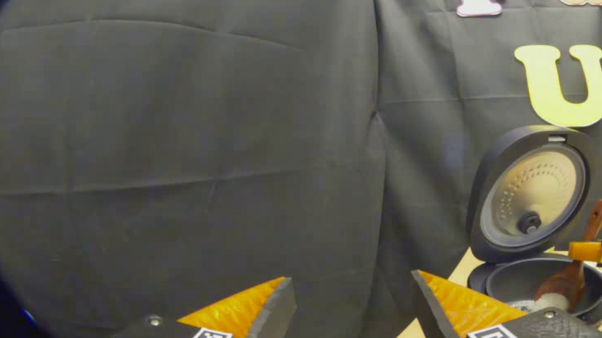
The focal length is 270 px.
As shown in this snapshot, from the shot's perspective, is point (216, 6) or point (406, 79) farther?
point (406, 79)

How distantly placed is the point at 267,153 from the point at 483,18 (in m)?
0.958

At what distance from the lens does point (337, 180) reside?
81.7 centimetres

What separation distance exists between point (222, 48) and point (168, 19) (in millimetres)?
178

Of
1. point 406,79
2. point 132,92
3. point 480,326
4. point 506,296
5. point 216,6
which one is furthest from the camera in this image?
point 406,79

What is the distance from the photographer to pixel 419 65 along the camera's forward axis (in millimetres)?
839

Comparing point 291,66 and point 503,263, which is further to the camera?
point 291,66

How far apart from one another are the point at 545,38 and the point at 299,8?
0.898 metres

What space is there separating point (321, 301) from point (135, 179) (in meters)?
0.677

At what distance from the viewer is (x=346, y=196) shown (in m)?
0.835

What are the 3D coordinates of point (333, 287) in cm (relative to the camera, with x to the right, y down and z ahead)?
(8.7, 45.4, 79.6)

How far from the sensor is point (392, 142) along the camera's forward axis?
0.918 meters

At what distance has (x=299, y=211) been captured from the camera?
736 millimetres

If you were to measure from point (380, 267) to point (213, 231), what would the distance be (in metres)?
0.742

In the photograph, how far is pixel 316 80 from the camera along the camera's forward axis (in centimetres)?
77.2

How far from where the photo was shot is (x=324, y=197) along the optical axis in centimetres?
78.8

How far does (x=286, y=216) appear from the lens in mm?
709

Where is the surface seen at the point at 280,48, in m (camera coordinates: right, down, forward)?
(-0.074, -0.392, 0.691)

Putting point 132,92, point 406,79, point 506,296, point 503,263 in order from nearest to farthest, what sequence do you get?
point 506,296 < point 503,263 < point 132,92 < point 406,79

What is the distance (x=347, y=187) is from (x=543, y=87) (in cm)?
77.8

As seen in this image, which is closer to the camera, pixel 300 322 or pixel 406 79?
pixel 300 322

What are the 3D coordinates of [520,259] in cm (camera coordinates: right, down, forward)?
(37.5, 20.3, 32.2)

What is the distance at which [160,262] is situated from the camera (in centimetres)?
51.4
